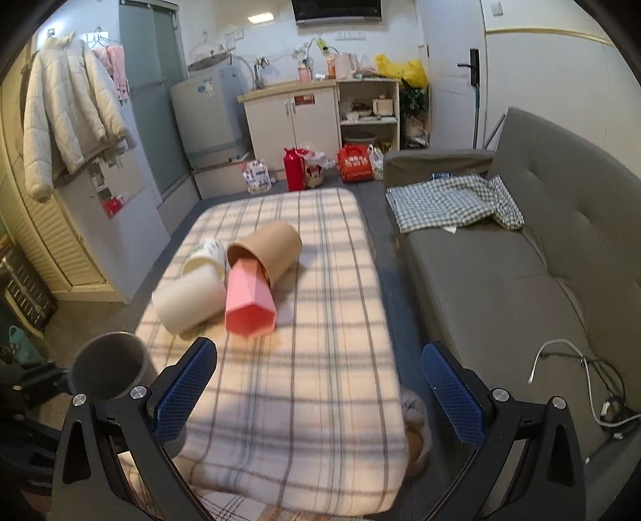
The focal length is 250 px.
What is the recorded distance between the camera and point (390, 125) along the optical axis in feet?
5.827

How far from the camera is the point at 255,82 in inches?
64.99

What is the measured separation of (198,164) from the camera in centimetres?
175.9

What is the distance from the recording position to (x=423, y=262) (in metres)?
0.676

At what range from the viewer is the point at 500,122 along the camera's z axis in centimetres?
79.8

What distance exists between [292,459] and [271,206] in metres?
0.511

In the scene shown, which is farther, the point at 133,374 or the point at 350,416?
the point at 350,416

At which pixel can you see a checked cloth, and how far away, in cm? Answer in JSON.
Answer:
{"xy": [453, 202], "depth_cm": 79.3}

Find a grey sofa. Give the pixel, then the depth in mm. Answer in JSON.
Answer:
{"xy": [520, 260], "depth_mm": 607}

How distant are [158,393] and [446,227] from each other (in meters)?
0.870

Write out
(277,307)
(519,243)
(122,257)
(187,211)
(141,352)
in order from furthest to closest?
(187,211)
(122,257)
(519,243)
(277,307)
(141,352)

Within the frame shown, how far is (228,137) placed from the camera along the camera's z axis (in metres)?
1.624

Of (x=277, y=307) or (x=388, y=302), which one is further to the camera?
(x=388, y=302)

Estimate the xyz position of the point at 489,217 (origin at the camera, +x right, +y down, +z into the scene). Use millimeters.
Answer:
(641, -199, 763)

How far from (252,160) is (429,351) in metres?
1.971

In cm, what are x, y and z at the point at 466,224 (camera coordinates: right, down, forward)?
(51.2, -16.0, 74.8)

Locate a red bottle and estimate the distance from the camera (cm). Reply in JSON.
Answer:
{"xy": [293, 170], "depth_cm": 160.3}

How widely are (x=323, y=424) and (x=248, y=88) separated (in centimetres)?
241.2

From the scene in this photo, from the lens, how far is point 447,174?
930mm

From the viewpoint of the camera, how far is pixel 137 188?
3.839ft
